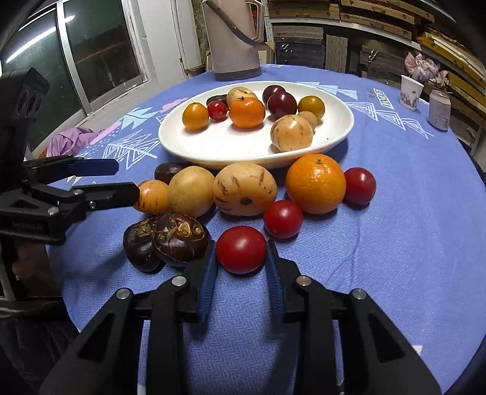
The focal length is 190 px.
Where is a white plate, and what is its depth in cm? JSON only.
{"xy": [220, 145], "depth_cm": 21.4}
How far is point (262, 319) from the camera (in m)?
0.095
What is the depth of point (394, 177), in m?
0.153
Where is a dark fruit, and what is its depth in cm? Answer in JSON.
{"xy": [181, 240], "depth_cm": 11.0}
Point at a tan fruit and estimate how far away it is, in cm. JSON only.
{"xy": [243, 188], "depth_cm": 12.1}
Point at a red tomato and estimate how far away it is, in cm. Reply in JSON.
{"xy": [242, 246], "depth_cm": 10.3}
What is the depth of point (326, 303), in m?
0.061
